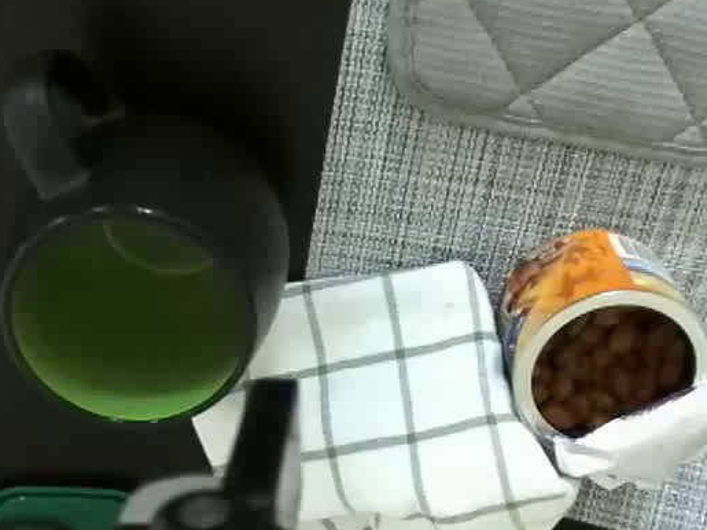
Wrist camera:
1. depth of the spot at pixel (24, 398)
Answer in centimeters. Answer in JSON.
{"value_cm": 49.8}
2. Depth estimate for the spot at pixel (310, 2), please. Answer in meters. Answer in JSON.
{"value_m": 0.412}
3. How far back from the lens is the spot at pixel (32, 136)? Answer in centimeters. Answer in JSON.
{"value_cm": 33.9}
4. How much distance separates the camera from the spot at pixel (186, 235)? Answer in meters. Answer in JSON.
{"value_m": 0.335}
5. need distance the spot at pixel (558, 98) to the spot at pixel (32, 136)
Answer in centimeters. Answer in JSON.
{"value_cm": 20.9}
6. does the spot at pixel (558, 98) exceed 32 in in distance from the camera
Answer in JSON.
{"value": false}
